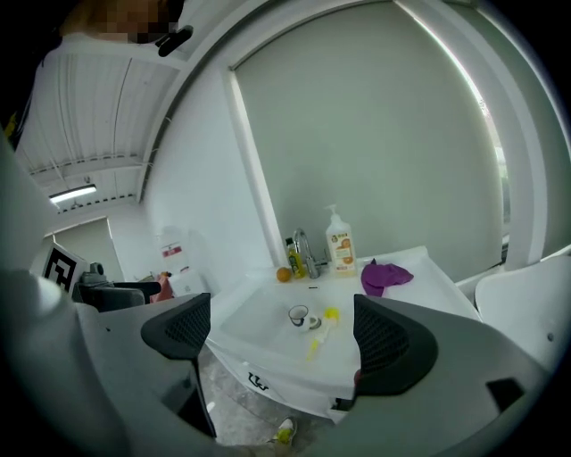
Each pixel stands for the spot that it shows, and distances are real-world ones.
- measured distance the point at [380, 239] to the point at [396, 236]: 0.08 m
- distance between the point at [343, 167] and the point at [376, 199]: 0.22 m
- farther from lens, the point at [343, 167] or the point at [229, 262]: the point at [229, 262]
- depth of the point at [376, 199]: 0.56 m
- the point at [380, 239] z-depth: 0.58 m
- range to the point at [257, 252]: 0.83 m
